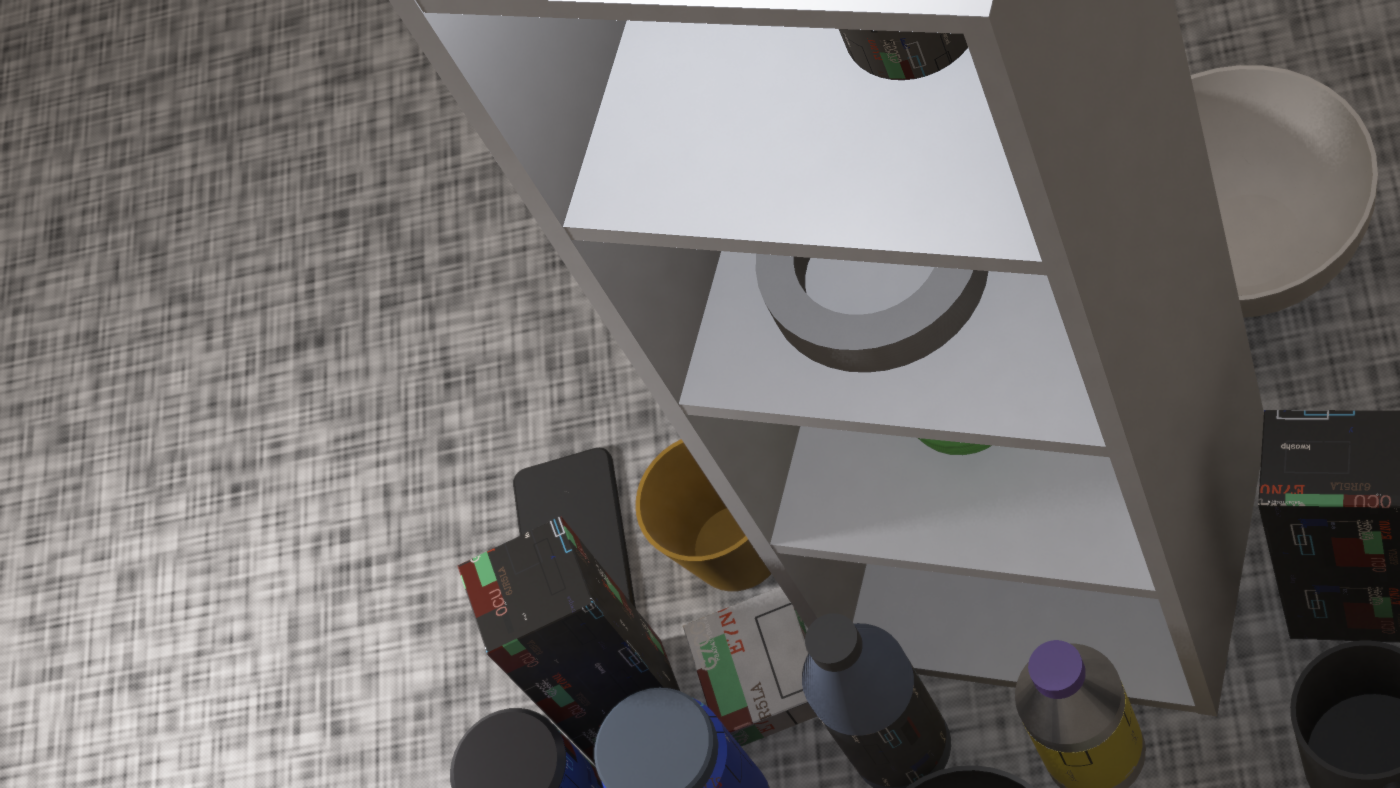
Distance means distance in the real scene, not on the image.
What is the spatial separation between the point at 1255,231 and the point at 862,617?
1.192ft

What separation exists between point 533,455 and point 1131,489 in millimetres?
591

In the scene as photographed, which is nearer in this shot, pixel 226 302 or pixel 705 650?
pixel 705 650

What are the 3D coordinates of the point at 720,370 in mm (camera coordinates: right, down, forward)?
(10, -12, 1270)

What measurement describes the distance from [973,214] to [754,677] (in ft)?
1.86

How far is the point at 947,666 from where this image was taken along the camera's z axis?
1.54 metres

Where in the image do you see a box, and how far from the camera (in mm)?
(752,665), 1563 mm

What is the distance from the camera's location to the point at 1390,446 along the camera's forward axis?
4.357 ft

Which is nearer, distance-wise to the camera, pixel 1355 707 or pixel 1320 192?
pixel 1355 707

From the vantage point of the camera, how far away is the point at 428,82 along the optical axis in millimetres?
1899

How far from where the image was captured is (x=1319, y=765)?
4.518 ft

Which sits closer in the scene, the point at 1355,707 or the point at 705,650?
the point at 1355,707

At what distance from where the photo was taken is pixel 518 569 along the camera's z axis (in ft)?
4.75

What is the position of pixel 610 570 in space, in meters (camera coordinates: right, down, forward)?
(-0.059, 0.117, 1.646)

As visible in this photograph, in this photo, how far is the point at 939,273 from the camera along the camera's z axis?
48.44 inches

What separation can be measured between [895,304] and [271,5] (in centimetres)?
88.9

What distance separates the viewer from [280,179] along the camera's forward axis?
189.7cm

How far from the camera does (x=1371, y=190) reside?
1.53 m
